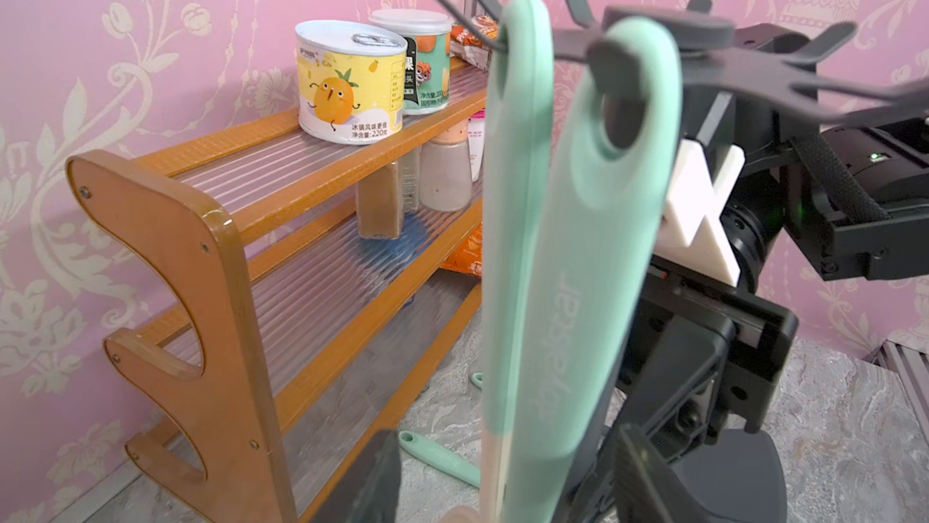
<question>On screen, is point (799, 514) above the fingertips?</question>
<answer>No.</answer>
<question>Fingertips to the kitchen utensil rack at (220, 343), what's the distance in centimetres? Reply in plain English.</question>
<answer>I estimate 19.8 centimetres.</answer>
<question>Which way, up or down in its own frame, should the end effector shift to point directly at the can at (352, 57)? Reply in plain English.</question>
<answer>For pointing at the can at (352, 57), the required vertical shift in the gripper frame is up.</answer>
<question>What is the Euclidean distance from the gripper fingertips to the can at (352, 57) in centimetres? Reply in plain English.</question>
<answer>24.9 centimetres from the fingertips.</answer>
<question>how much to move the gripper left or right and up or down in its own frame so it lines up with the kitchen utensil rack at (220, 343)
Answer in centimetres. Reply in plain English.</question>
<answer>The gripper should go 14.9 centimetres left and 7.4 centimetres down.</answer>
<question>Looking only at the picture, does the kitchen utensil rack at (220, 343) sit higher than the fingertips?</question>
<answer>Yes.</answer>
